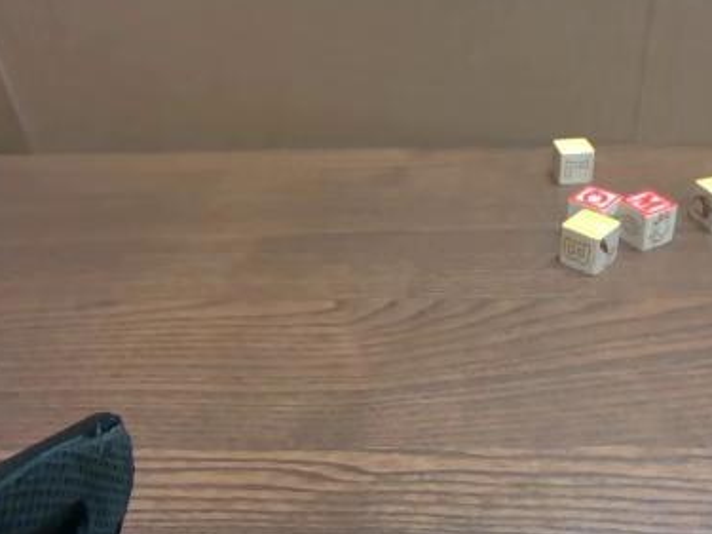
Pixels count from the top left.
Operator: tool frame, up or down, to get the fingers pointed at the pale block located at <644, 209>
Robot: down
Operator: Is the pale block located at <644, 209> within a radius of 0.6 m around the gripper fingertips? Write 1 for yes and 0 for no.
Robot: 1
